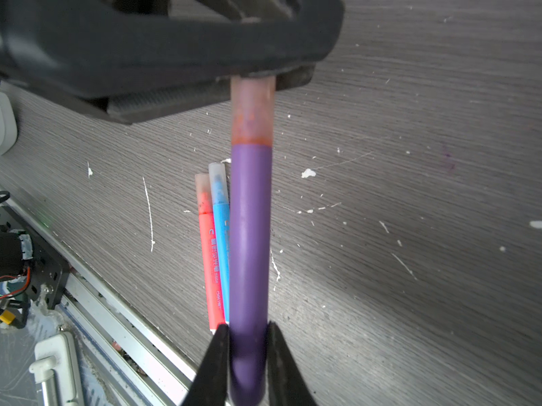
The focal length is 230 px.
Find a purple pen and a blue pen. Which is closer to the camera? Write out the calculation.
Purple pen: at (250, 228), depth ~ 7.9 cm
Blue pen: at (220, 210), depth ~ 19.9 cm
Comparison: 7.9 < 19.9
Closer: purple pen
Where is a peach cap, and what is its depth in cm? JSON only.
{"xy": [252, 109], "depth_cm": 7.6}
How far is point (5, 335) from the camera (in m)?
0.346
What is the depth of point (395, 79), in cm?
16.3
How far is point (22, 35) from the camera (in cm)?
4.5
